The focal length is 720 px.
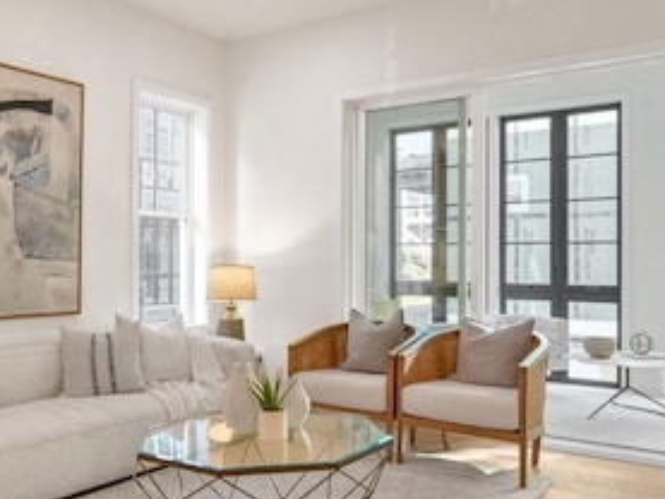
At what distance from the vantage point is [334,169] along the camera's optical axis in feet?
17.6

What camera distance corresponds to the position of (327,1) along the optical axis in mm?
5089

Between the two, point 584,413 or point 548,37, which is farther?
point 584,413

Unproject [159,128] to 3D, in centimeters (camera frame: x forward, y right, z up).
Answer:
(549, -133, 92)

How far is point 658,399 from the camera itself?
630 centimetres

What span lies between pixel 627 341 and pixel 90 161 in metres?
4.82

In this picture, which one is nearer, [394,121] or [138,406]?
[138,406]

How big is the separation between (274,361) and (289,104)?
6.58 ft

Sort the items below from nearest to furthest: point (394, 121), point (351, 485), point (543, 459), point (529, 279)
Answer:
point (351, 485)
point (543, 459)
point (394, 121)
point (529, 279)

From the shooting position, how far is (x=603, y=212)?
22.4 feet

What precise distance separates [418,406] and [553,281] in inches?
134

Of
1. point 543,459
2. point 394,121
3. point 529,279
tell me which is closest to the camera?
point 543,459

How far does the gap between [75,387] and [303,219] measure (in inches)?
85.9

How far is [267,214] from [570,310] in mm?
3156

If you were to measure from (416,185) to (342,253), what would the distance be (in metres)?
0.73

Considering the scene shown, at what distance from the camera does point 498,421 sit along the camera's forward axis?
383 cm

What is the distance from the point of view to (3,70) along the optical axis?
4192 millimetres

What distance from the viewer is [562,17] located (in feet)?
14.8

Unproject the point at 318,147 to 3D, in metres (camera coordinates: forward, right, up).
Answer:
(5.45, -0.12, 0.76)

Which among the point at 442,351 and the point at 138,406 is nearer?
the point at 138,406

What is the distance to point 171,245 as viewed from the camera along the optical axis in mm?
5539

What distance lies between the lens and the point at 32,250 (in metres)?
4.31

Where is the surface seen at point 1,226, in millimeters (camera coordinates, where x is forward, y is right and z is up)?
(4146, -1935, 131)
